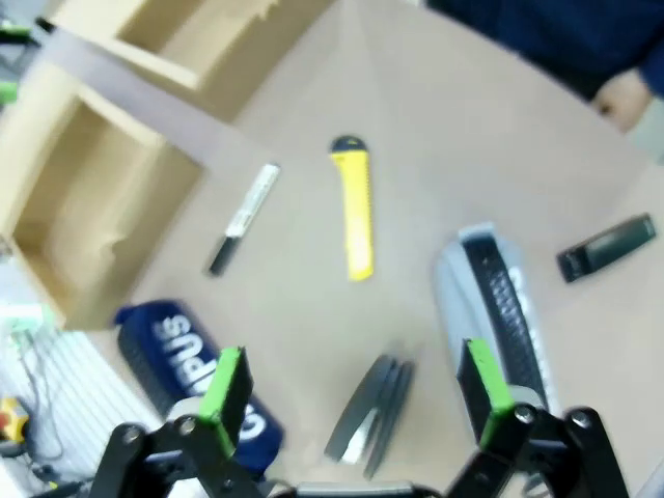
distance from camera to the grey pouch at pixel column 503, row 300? 260 mm
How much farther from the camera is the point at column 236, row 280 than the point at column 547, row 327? 65 mm
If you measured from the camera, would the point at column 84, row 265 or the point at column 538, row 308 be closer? the point at column 538, row 308
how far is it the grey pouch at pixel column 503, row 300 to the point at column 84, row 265 486 mm
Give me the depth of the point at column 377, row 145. 380 mm
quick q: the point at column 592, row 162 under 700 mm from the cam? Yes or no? yes
